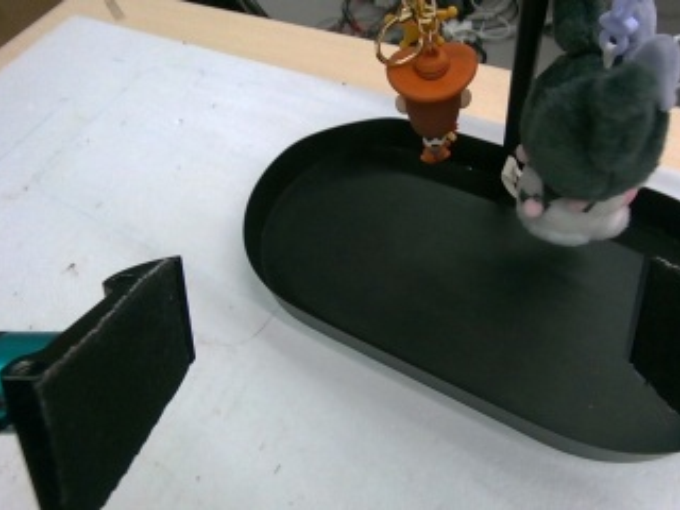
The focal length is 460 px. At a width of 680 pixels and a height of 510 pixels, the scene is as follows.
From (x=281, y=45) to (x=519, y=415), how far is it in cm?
40.3

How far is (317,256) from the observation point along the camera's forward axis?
31.0cm

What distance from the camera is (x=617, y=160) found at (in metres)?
0.183

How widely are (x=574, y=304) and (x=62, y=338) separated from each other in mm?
258

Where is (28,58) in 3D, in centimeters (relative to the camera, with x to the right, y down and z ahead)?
(-35.2, -22.3, 53.3)

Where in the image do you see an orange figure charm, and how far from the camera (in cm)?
(430, 81), 20.5 cm

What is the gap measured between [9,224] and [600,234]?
17.03 inches

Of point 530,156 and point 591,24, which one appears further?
point 530,156

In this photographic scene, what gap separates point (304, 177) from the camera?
0.344 metres

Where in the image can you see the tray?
[334,319]

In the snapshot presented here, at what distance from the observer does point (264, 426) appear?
0.259m

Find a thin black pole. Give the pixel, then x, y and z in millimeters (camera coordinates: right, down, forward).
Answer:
(525, 64), at (88, -90, 214)

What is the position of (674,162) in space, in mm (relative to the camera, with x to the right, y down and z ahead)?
(238, -66, 316)

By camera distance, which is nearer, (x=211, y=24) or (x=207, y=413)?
(x=207, y=413)

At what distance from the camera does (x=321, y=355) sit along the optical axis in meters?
0.274

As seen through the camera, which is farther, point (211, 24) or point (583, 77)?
point (211, 24)

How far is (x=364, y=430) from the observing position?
0.812 ft

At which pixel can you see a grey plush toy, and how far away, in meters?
(589, 137), 0.185 meters

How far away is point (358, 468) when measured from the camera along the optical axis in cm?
23.8

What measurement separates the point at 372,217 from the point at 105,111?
0.300m

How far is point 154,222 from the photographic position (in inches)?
14.01
